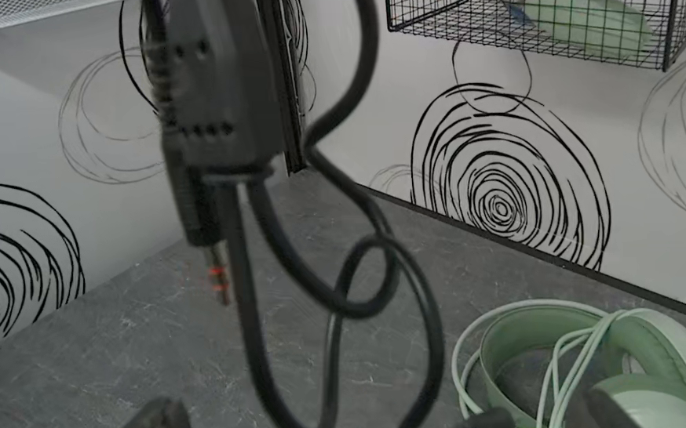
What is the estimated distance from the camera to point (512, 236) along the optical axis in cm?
76.4

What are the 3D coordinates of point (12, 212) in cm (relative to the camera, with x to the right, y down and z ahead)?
(-43.6, -0.9, 73.7)

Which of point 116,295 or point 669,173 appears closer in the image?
point 669,173

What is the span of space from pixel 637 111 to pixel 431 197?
0.353 m

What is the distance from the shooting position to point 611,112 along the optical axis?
587 mm

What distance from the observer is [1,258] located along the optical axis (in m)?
0.745

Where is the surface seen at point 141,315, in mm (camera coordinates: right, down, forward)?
(-251, 112, 711)

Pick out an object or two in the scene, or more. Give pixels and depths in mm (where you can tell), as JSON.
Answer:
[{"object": "mint-green headset", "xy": [657, 384], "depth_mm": 393}, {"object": "splitter block", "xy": [213, 74]}]

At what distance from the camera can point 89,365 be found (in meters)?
0.652

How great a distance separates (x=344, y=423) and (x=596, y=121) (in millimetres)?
421

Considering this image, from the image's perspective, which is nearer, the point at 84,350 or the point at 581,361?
the point at 581,361

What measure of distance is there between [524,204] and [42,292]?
27.01 inches

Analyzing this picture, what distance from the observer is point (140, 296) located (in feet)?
2.442

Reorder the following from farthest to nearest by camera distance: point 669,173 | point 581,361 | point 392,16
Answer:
point 669,173
point 392,16
point 581,361

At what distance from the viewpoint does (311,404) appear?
55.8 cm

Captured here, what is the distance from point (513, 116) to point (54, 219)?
0.652m

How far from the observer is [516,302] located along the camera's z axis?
0.571 meters

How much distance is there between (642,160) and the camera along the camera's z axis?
0.584 m
